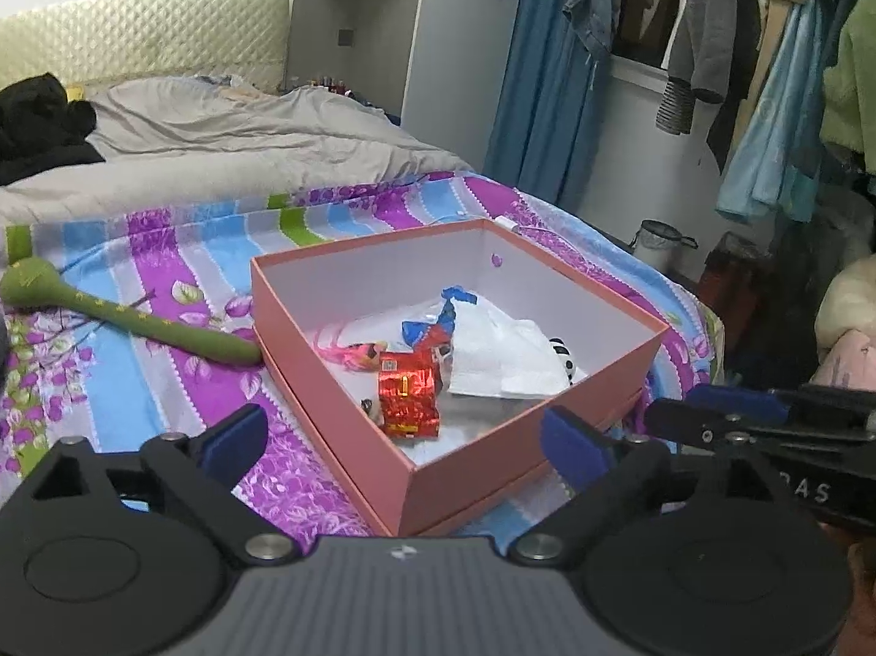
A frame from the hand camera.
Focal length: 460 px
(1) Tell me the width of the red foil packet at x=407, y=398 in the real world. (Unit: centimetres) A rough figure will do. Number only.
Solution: 6
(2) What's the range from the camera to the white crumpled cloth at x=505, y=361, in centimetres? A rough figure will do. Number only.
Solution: 44
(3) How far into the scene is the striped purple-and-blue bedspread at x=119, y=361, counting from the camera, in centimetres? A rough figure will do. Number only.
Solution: 46
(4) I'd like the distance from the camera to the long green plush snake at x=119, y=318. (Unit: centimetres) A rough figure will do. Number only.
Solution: 49
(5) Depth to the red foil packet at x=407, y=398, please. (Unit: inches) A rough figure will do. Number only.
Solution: 17
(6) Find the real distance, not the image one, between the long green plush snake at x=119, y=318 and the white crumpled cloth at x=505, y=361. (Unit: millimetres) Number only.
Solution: 456
